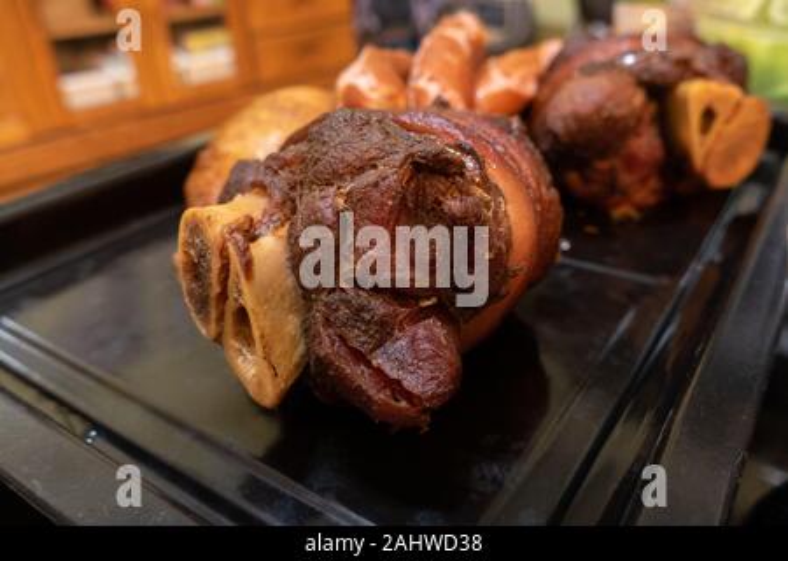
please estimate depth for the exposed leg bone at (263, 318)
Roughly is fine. The depth is 34 centimeters.
